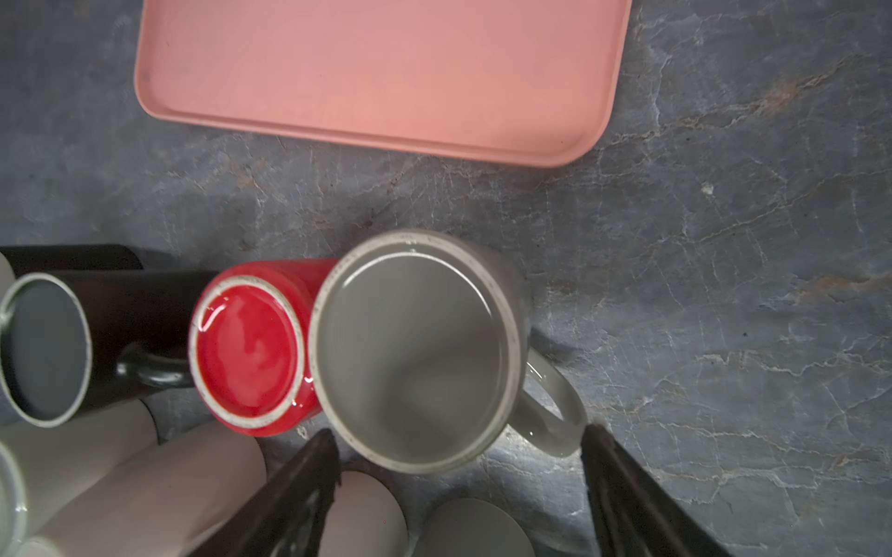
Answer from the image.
**Question:** To slide the upside-down red mug toward the centre of the photo, which side of it should I push, right or left?
**Answer:** left

**Question:** Which side of the gripper, left or right, faces away from the upside-down red mug in the camera image?
**Answer:** right

